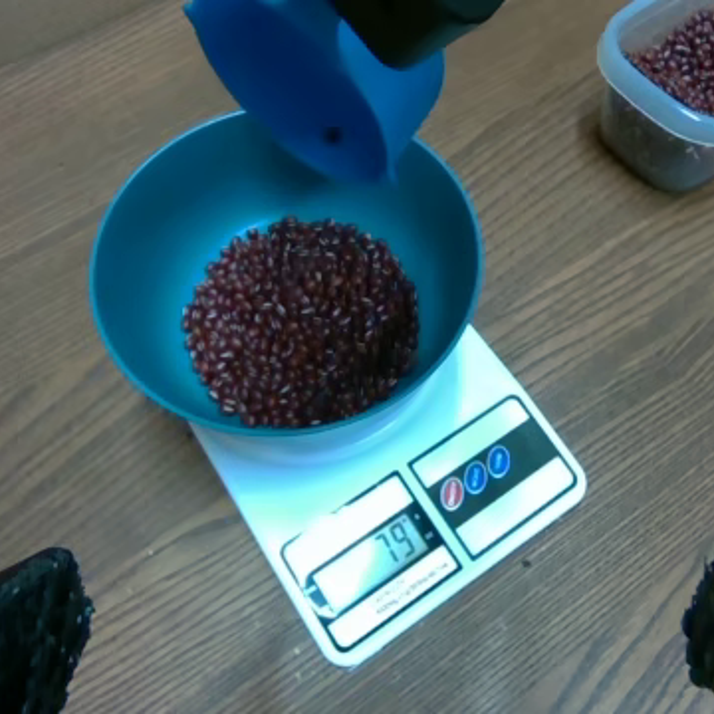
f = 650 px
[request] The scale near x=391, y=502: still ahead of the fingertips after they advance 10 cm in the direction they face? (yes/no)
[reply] yes
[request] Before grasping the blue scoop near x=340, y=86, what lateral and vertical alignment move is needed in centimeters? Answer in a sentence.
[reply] I'd say 2.0 cm left and 6.0 cm up.
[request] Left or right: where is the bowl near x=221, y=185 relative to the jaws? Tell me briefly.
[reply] Left for the bowl near x=221, y=185.
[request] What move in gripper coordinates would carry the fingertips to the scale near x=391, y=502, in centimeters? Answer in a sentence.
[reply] Go 0.4 cm left, 12.7 cm down and 17.9 cm forward.
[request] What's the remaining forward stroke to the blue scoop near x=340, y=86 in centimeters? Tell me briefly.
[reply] Estimated 16.1 cm.
